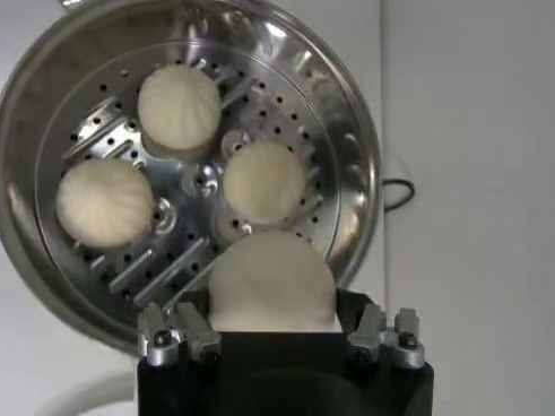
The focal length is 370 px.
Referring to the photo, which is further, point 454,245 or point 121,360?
point 454,245

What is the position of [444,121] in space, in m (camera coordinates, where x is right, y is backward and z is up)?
(0.267, -0.609, 0.139)

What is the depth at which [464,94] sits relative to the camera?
0.630 metres

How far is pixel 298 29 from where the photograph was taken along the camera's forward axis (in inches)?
12.60

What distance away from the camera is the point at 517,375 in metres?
0.553

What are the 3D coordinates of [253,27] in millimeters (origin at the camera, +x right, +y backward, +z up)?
(-22, -338, 165)

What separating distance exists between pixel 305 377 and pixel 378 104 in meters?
0.529

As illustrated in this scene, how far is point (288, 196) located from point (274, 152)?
0.041 meters

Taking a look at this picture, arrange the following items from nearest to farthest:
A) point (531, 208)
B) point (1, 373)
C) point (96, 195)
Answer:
point (96, 195), point (1, 373), point (531, 208)

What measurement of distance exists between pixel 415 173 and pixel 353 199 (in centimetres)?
26.8

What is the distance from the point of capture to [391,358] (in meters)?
0.153

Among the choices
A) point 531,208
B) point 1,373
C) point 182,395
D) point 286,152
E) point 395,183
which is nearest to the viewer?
point 182,395

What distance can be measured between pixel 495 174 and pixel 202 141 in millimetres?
501

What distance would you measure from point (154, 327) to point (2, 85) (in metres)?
0.472

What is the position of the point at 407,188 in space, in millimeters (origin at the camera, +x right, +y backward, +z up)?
(193, -564, 30)

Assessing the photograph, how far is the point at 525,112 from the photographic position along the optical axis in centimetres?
65.2

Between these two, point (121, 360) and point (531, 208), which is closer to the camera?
point (121, 360)

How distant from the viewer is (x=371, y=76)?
0.598m

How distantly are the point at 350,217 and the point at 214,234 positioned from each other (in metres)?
0.129

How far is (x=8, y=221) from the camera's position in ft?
0.783

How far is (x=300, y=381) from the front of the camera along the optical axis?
0.132m

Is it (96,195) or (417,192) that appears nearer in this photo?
(96,195)

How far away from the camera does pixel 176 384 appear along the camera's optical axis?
130 millimetres
